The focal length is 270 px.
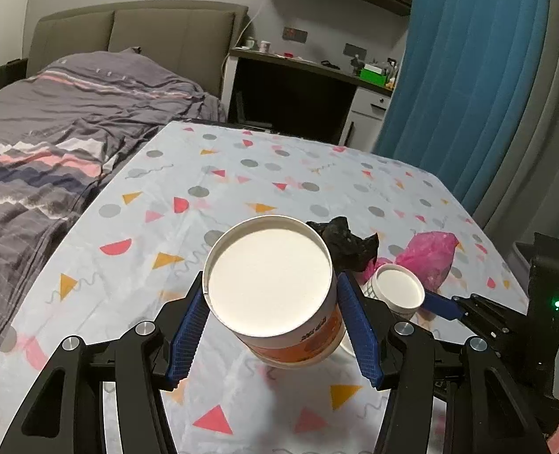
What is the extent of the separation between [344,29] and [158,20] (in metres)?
1.291

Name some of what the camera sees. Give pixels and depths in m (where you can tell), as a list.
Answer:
- orange paper cup (273, 291): 0.097 m
- bed (36, 150)

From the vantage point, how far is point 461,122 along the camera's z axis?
0.776m

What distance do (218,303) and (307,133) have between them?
1652mm

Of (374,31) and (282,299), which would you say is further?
(374,31)

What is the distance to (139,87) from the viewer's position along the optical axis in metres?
1.169

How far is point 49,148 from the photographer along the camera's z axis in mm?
547

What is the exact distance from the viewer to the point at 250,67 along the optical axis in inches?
56.77

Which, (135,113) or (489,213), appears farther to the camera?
(135,113)

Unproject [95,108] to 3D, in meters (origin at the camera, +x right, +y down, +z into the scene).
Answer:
(-0.810, -0.509, 0.885)

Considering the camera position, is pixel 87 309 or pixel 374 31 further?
pixel 374 31

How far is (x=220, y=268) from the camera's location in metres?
0.105

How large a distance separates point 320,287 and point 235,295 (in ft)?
0.104

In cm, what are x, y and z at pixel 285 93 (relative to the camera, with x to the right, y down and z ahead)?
(3.7, -82.5, 151.6)

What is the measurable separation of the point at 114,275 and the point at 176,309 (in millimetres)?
199

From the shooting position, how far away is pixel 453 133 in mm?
825

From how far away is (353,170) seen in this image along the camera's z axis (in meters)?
0.591

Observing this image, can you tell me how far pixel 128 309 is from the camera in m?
0.214
